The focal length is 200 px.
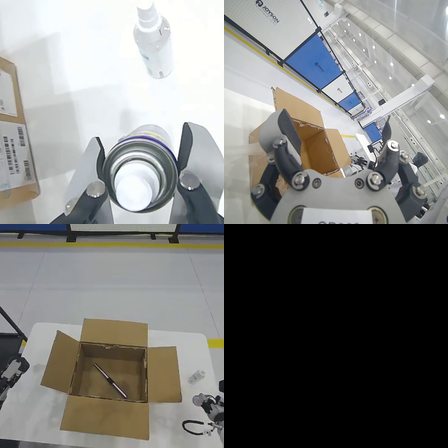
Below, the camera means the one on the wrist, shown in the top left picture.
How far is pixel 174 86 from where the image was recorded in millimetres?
285

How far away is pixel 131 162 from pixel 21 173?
28.3 cm

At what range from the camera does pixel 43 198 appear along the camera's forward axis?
1.110 ft

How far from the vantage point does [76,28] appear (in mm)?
352

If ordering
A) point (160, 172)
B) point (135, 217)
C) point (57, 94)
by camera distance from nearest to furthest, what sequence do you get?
point (160, 172), point (135, 217), point (57, 94)

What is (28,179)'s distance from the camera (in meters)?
0.331

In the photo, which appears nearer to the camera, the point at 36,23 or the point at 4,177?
the point at 4,177

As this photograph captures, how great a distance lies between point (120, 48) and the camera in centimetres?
32.2

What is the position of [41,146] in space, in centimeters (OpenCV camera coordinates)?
(-11.6, 5.9, 35.2)

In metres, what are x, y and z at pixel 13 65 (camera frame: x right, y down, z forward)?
(-0.168, -0.078, 0.382)

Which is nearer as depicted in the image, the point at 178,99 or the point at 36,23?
the point at 178,99

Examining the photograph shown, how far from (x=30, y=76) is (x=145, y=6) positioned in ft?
0.870

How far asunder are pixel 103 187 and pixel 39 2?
0.391m

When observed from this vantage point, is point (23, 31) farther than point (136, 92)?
Yes

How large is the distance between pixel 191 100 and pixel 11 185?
0.924 ft

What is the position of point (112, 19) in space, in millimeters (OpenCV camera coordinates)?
(-1, -146, 332)

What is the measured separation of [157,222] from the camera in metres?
0.268

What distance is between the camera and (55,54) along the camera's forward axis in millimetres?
360

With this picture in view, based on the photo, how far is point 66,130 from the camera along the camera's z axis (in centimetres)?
33.8

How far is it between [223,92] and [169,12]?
0.488 ft

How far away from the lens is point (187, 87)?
0.279m

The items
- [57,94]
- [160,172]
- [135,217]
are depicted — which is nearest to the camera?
[160,172]
